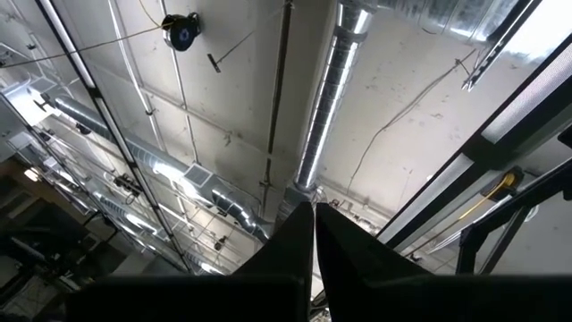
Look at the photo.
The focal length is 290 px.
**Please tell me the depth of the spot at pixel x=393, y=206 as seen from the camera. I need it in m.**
2.96 metres

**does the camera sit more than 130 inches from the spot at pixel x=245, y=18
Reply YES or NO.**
NO

